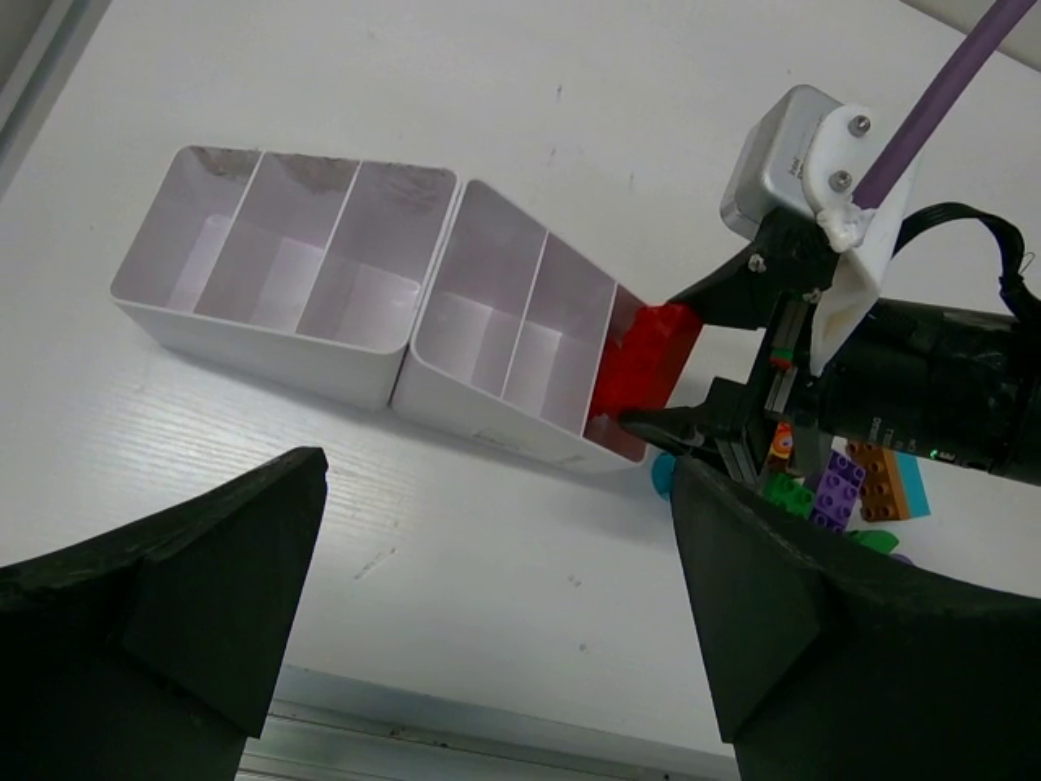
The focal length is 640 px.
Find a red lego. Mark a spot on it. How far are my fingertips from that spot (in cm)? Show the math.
Where the fingertips would meet: pixel (494, 468), depth ≈ 14.9 cm
Red lego: pixel (641, 366), depth ≈ 35.4 cm
Forward = object depth - fingertip depth = 35.4 - 14.9 = 20.5 cm
Right of the fingertips ≈ 7.3 cm
Down from the fingertips ≈ -3.3 cm
Straight-line distance = √(forward² + right² + down²) = √(20.5² + 7.3² + (-3.3)²) = 22.0 cm
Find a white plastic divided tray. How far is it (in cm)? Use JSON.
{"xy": [295, 269], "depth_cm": 39.3}
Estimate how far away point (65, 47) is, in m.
0.40
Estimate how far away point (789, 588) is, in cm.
8.3
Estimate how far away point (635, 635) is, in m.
0.41
